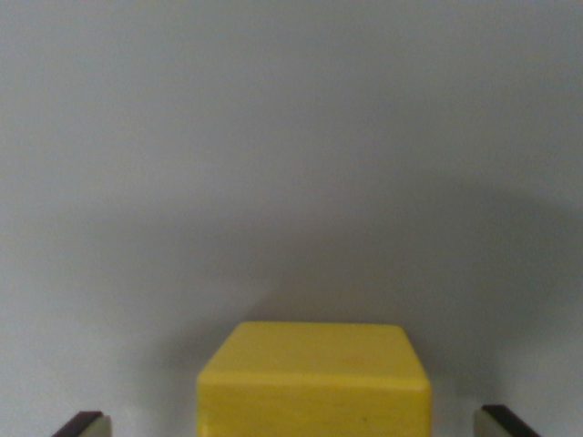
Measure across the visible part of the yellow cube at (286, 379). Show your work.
Real size ≈ 4.5 cm
Edges: (198, 379), (427, 379)
Size in the image = 427 − 198 = 229 px
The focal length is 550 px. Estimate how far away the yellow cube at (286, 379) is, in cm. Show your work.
Distance from the camera = focal length × real size ÷ size in the image = 550 × 4.5 ÷ 229 = 10.8 cm
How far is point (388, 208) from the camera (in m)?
0.146
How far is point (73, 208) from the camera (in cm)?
15.2
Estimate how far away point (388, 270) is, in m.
0.147
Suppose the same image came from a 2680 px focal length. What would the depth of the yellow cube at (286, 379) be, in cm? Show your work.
Distance from the camera = focal length × real size ÷ size in the image = 2680 × 4.5 ÷ 229 = 52.7 cm
